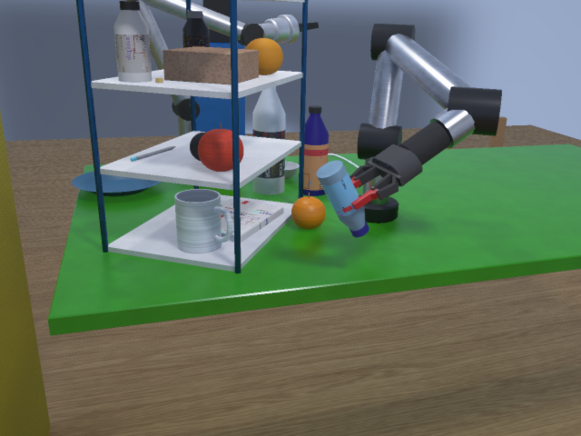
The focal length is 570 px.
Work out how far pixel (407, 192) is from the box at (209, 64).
65cm
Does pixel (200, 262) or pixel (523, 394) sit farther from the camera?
pixel (523, 394)
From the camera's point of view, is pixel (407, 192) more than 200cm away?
nope
